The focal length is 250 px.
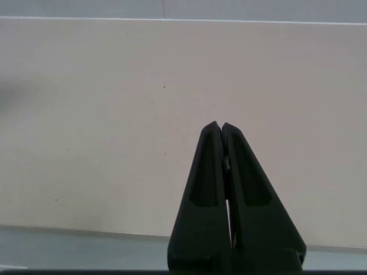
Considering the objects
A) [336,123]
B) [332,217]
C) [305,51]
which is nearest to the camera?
[332,217]

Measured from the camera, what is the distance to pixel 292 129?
1.176 feet

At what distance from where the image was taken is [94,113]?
15.75 inches

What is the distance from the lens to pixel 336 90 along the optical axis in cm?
40.9

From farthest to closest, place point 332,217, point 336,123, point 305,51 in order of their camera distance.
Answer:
1. point 305,51
2. point 336,123
3. point 332,217

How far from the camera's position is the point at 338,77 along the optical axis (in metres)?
0.432

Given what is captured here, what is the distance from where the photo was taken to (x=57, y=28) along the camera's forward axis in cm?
60.9

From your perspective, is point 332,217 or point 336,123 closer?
point 332,217

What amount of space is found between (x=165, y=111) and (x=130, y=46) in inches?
8.57

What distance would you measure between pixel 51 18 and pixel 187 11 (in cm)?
34.0

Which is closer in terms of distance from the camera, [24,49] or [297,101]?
[297,101]

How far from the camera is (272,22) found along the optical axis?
0.580 m

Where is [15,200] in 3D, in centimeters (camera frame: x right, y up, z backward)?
(-19.8, -7.5, -31.2)

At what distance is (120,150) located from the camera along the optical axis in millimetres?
349

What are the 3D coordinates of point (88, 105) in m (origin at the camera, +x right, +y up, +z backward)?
(-0.151, 0.051, -0.413)

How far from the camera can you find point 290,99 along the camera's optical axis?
0.401 metres

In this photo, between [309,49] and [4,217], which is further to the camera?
[309,49]

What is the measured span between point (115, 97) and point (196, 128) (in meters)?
0.150

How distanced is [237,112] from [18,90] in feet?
1.230

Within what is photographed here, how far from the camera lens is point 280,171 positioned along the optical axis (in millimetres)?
315

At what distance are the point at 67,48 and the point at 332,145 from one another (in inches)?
20.90

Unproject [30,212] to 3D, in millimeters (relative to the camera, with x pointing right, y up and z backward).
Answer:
(-176, -86, -302)

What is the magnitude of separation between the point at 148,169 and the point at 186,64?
23.9 cm
